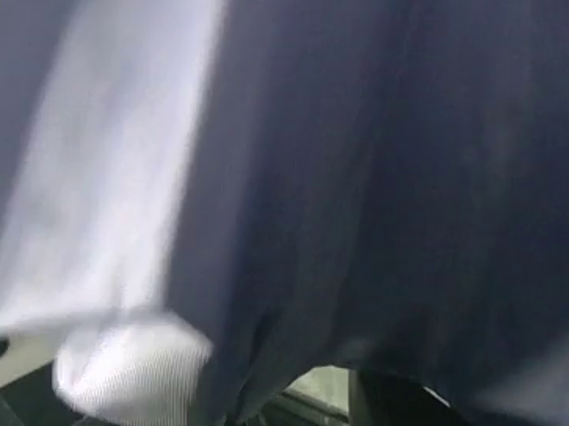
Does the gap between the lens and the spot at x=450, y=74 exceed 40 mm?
Yes.
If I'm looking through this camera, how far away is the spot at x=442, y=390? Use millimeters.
102 mm.
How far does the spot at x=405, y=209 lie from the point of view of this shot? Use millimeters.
91 mm.
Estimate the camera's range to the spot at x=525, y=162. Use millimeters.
85 mm.
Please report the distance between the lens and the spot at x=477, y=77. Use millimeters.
83 mm.
